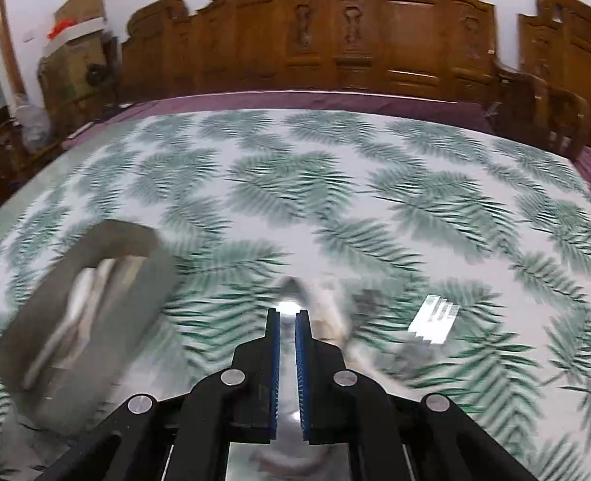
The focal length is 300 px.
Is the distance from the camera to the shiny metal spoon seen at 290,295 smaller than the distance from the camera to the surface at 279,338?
No.
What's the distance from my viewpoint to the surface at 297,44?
109.5cm.
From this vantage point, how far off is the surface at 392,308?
23.4cm.
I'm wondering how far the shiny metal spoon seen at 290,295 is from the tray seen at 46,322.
26.3cm.
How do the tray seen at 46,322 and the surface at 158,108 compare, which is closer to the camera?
The tray seen at 46,322.
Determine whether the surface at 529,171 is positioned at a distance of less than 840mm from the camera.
Yes.
